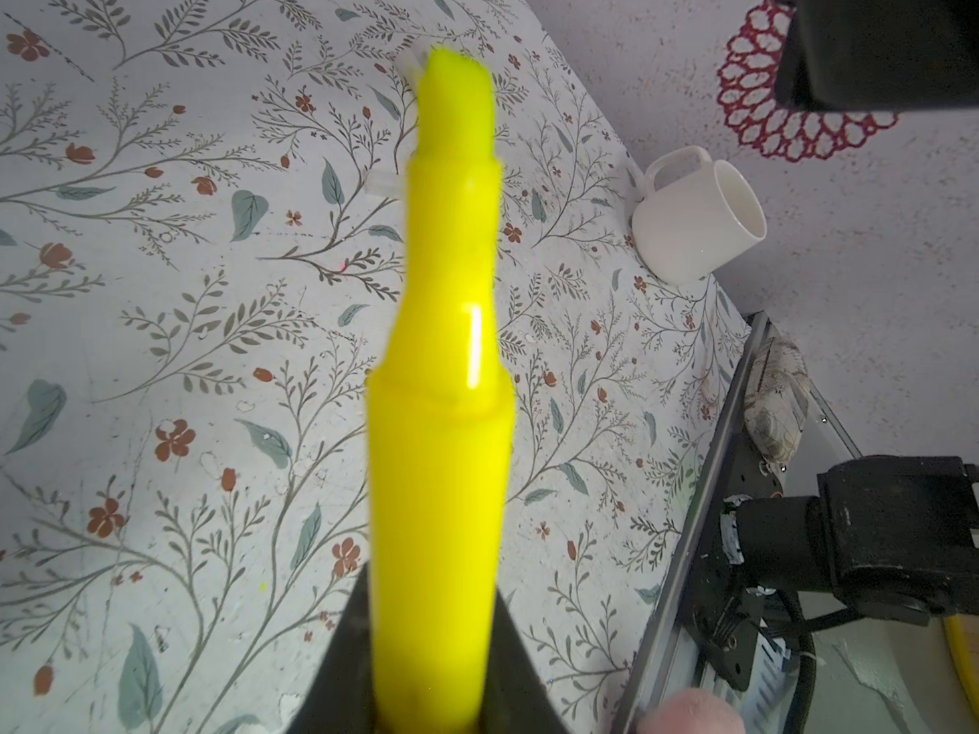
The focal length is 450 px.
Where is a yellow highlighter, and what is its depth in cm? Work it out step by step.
Position in the image: (441, 401)
Edge pixels: (367, 391), (512, 391)
Size in the image = 512 − 367 = 145 px
True size ≈ 1.6 cm
Depth = focal length × true size ÷ size in the image = 450 × 1.6 ÷ 145 = 5.0 cm
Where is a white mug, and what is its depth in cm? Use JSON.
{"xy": [696, 219], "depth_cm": 42.1}
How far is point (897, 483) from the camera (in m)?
0.28
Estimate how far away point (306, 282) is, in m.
0.26
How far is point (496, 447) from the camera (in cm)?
5.0
